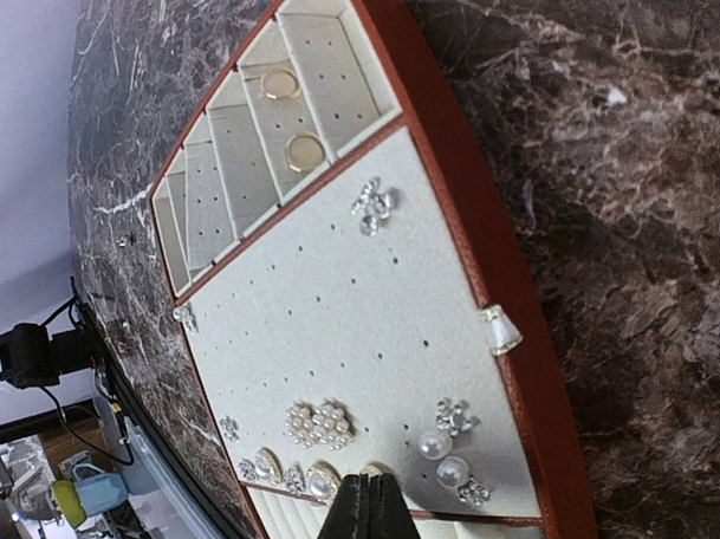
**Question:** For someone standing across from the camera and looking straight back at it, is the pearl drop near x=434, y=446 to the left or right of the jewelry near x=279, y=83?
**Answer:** Left

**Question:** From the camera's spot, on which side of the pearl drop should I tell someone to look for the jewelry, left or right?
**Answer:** Left

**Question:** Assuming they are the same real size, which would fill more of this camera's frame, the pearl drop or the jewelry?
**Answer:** The pearl drop

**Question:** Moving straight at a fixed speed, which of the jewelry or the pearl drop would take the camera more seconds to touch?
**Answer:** The jewelry

